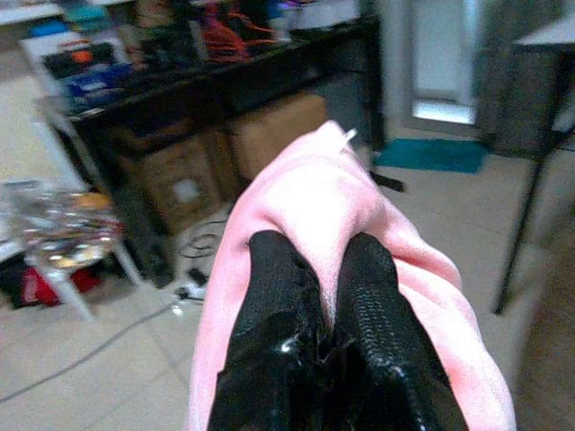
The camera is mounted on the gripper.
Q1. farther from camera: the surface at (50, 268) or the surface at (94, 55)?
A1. The surface at (94, 55).

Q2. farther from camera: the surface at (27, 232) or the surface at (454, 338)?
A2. The surface at (27, 232).

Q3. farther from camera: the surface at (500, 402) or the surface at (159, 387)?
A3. The surface at (159, 387).

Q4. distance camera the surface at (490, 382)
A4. 9.5cm.

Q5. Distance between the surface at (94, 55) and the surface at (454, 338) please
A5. 160.3cm.

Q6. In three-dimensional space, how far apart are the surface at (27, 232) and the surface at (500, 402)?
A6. 137.3cm.

